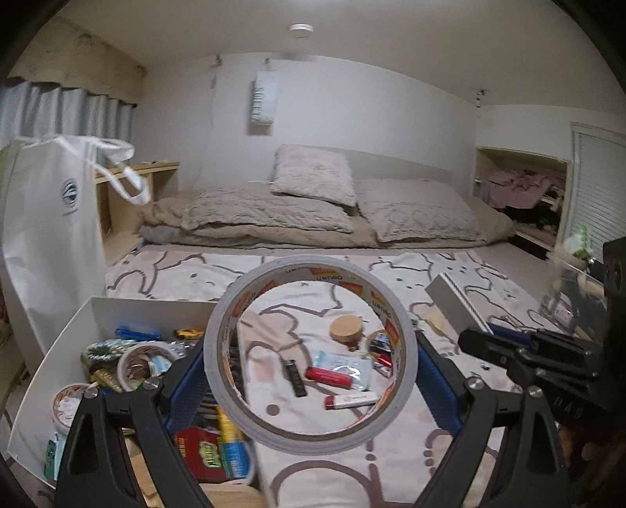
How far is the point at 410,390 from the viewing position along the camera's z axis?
0.081m

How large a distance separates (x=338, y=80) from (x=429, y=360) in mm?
1439

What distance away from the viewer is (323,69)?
98.8cm

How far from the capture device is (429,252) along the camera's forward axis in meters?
0.950

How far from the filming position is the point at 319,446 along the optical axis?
6.8cm

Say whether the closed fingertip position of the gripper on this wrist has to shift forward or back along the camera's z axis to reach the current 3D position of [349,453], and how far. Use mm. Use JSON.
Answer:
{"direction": "forward", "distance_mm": 107}

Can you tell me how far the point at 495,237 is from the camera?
1.085 m

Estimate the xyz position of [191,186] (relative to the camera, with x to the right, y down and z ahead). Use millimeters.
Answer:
(-661, -448, 1159)

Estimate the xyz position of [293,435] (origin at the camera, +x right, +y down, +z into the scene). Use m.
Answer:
(-0.006, 0.060, 0.071)

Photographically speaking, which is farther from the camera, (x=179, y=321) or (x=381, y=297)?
(x=179, y=321)

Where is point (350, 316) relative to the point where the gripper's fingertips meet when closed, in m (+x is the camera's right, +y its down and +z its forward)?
(0.084, 0.068, 0.363)

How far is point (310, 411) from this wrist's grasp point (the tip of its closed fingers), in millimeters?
243

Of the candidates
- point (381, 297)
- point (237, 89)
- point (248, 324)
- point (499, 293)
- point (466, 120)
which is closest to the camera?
point (381, 297)

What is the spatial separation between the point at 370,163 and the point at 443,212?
510mm

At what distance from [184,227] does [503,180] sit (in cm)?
184.2

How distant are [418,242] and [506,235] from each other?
0.717 meters

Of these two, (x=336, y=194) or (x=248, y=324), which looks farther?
(x=336, y=194)

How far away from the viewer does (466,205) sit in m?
1.121

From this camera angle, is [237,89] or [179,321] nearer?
[179,321]

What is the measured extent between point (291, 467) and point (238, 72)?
151.2cm

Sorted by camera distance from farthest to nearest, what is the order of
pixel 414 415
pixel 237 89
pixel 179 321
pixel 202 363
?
pixel 237 89 → pixel 179 321 → pixel 414 415 → pixel 202 363

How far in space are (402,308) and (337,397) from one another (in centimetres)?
28.1

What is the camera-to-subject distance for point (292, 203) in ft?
3.182

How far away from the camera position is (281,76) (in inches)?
38.51

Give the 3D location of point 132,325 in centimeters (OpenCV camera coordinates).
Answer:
(-29.2, 9.5, 30.6)

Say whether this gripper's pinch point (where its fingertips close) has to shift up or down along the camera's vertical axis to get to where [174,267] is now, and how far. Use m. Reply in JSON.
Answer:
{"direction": "up", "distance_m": 0.035}

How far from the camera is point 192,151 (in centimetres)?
107.6
